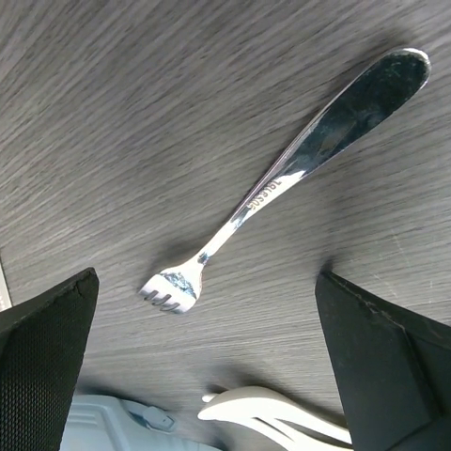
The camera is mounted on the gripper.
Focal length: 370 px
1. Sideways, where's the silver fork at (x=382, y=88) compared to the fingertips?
Looks like 43 mm right.
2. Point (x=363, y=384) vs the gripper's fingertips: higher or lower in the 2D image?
In the 2D image, point (x=363, y=384) appears lower than the gripper's fingertips.
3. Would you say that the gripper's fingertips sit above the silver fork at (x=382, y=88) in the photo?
No.
